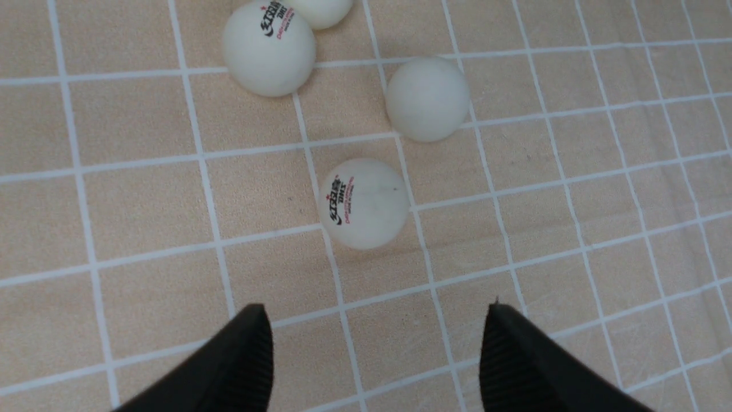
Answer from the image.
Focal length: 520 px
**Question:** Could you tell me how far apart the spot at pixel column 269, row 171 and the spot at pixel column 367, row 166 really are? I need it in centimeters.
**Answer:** Around 4.8 cm.

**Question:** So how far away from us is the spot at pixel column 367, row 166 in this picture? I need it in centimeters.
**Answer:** Around 21.3 cm.

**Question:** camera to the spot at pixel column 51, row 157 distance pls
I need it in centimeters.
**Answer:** Around 20.3 cm.

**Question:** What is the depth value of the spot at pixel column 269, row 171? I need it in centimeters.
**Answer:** Around 23.2 cm.

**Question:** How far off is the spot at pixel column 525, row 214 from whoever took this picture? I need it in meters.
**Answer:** Around 0.275 m.

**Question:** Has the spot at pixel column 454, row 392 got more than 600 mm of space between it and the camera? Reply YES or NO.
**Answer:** NO.

